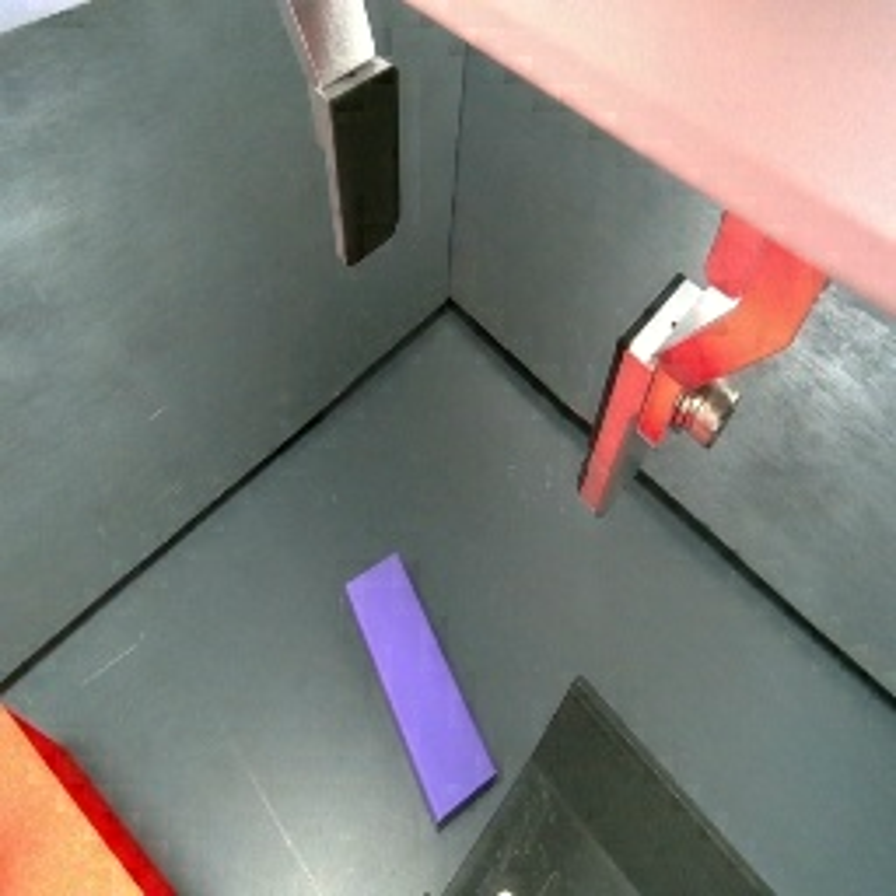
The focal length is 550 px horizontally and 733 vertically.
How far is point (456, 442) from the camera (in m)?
0.363
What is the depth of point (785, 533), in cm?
30.3
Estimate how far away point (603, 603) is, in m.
0.311
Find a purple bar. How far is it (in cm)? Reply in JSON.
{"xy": [449, 757], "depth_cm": 25.2}
